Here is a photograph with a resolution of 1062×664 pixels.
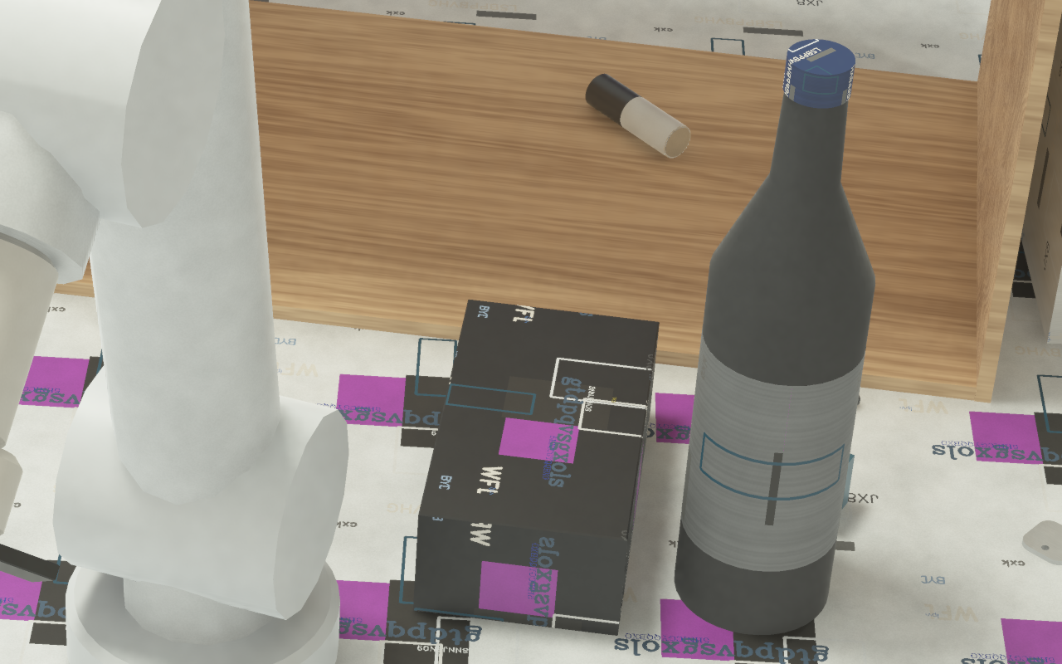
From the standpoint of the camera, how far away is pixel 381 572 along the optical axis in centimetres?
158.5

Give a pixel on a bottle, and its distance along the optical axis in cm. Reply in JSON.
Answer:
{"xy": [779, 373], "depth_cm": 147.3}

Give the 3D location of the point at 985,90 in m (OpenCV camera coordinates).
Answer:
(0.266, -0.142, 1.906)

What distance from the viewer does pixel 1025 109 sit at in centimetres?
162.1

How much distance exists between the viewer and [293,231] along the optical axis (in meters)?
1.80

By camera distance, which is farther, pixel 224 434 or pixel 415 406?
pixel 415 406

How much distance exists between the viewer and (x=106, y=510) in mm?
1438

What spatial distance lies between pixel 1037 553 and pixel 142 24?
2.177 ft

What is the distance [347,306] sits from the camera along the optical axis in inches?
68.79

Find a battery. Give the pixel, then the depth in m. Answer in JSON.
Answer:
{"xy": [638, 115], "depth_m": 1.888}

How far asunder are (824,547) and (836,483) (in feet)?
0.12

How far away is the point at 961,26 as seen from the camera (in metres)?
2.05

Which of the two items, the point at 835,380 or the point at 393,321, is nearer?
the point at 835,380

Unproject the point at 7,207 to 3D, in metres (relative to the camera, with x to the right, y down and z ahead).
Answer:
(-0.183, -0.043, 1.135)

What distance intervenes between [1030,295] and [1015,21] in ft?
0.52

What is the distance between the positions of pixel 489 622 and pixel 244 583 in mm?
166

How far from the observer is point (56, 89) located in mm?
1133

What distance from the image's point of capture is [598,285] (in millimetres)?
1778

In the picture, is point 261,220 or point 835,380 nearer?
point 261,220
